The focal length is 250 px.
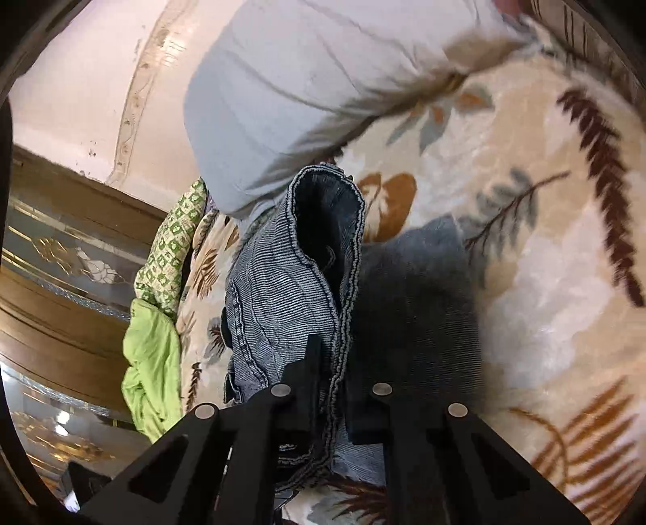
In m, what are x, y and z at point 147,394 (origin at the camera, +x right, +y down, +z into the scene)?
(-0.579, 0.381, 0.582)

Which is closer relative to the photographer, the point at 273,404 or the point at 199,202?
the point at 273,404

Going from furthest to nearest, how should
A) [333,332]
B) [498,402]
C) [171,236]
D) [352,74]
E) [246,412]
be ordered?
[171,236] > [352,74] > [498,402] > [333,332] > [246,412]

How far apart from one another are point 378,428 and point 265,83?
1.495ft

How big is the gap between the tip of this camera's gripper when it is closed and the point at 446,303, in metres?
0.104

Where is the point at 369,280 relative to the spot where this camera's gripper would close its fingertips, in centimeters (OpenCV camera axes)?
(3.9, -3.3, 9.7)

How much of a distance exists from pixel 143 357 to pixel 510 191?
928 millimetres

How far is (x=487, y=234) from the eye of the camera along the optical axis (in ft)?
0.560

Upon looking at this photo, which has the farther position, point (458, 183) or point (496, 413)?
point (458, 183)

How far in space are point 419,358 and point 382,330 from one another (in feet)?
0.134

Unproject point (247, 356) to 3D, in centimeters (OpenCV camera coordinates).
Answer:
(-5.0, 5.0, 14.7)

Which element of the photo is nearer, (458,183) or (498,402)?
(498,402)

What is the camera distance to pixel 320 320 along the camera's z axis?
0.106m

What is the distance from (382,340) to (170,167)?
53.34 inches

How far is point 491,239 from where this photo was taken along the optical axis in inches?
6.56

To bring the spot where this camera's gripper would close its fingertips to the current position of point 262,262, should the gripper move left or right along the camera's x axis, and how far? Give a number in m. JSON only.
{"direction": "left", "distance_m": 0.034}

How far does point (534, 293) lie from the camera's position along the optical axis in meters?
0.130

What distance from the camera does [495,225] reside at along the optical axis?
0.546ft

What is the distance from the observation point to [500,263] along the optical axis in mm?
156

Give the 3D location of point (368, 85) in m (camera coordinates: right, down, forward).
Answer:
(0.057, -0.259, 0.261)

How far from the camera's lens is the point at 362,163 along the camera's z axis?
1.039 ft

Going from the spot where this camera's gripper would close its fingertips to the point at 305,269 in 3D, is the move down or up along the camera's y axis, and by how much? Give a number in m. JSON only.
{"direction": "up", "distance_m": 0.040}

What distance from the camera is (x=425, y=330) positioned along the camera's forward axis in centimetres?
17.8

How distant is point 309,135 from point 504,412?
1.350 feet

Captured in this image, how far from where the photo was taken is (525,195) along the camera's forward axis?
0.492 ft

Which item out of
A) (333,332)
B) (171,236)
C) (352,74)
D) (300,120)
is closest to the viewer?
(333,332)

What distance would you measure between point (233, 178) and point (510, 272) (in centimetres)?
47.5
